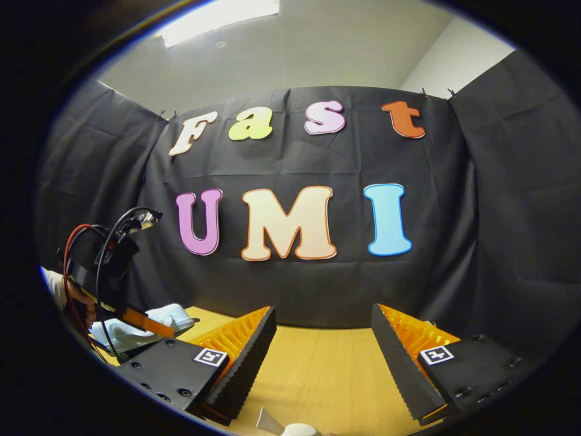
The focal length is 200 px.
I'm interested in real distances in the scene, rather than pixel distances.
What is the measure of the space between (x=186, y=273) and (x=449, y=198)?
4.190 feet

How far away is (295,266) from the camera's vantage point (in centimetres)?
72.9

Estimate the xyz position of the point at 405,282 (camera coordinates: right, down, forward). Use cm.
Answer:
(44.4, 29.2, 62.1)

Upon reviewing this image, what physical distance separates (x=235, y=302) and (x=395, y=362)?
2.678ft

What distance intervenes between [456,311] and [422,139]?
37.97 inches

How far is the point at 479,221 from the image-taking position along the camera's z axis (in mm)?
561

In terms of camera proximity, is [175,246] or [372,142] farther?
[175,246]

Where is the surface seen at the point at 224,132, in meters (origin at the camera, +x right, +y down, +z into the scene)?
(-0.368, -0.508, 0.894)

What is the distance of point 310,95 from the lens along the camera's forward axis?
848 millimetres

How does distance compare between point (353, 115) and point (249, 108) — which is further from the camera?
point (249, 108)

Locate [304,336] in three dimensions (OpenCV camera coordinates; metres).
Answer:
(0.032, 0.513, 0.612)

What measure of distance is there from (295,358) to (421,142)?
1.128m

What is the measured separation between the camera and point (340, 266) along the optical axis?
2.269ft

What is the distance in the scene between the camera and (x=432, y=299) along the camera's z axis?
1.965 ft

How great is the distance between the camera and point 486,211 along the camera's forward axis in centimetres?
51.6

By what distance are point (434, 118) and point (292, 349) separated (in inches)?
53.75

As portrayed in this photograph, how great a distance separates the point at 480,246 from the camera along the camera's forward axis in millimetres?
540

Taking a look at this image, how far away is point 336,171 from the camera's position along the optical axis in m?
0.759

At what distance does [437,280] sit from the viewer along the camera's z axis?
0.599m

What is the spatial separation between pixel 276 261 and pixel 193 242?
40.3 cm

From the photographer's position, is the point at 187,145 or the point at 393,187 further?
the point at 187,145
